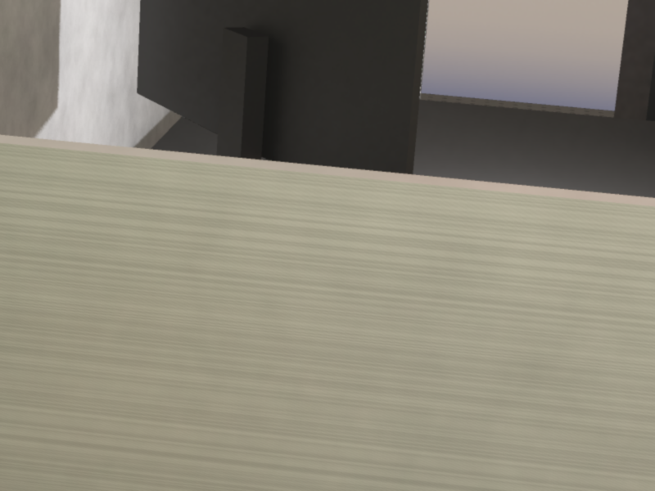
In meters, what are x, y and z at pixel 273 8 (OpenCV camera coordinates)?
(-0.056, -0.244, 1.694)

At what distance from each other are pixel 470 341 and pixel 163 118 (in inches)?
68.60

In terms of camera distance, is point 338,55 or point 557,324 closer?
point 557,324

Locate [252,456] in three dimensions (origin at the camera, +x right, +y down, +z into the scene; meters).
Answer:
(-0.047, 0.132, 1.025)

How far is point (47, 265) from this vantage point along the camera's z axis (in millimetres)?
1005

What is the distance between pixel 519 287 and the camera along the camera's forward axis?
0.97m

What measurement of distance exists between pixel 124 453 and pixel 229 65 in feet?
2.52

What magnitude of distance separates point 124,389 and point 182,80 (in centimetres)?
91.7

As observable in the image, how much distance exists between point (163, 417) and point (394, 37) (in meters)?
0.59

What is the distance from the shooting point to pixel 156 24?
1.94 m

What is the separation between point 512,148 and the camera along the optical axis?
2.54 metres

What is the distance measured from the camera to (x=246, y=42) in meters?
1.69

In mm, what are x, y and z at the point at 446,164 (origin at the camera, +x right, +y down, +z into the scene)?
(175, -119, 2408)

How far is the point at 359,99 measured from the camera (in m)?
1.56

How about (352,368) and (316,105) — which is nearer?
(352,368)

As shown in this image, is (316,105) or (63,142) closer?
(63,142)

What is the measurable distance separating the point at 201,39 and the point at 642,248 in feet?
3.18

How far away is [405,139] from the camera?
59.06 inches

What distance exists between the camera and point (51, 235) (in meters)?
1.00

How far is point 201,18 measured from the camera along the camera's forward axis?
183.9cm
